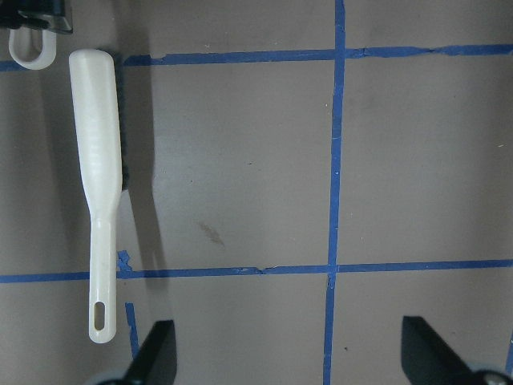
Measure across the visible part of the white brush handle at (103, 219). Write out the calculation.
True span ≈ 26.7 cm
Edge pixels: (91, 50), (112, 338)
Span in pixels = √((112 − 91)² + (338 − 50)²) = 289 px
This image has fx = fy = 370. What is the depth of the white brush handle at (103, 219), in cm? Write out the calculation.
Depth = focal length × true span ÷ span in pixels = 370 × 26.7 ÷ 289 = 34.2 cm
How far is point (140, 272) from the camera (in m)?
0.442
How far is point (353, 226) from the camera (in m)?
0.427
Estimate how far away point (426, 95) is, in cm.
38.6
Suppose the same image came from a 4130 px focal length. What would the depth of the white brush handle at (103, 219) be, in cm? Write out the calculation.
Depth = focal length × true span ÷ span in pixels = 4130 × 26.7 ÷ 289 = 381.6 cm
